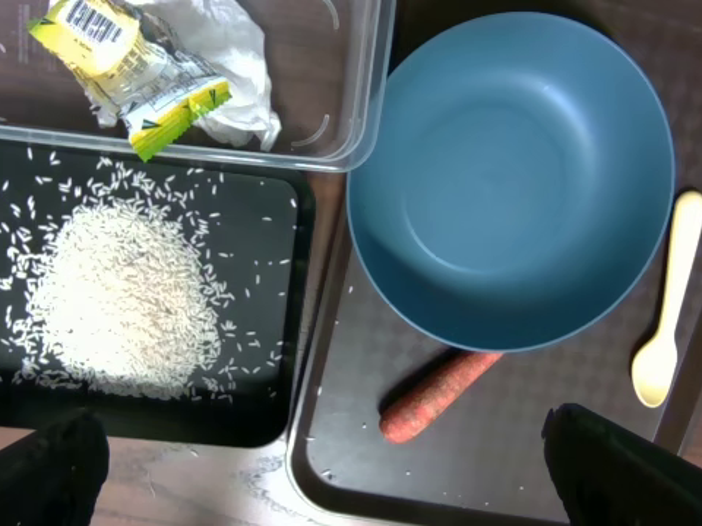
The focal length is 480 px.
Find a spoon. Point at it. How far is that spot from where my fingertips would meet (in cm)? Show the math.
Where the fingertips would meet: pixel (317, 431), depth ≈ 9.5 cm
Spoon: pixel (655, 360), depth ≈ 35.5 cm
Ahead = object depth - fingertip depth = 35.5 - 9.5 = 26.0 cm
Right of the fingertips ≈ 25.3 cm
Down from the fingertips ≈ 3.9 cm
Total distance = sqrt(ahead^2 + right^2 + down^2) = sqrt(26.0^2 + 25.3^2 + 3.9^2) = 36.5 cm
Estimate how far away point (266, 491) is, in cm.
36.6
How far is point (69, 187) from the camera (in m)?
0.32
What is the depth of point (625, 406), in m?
0.37
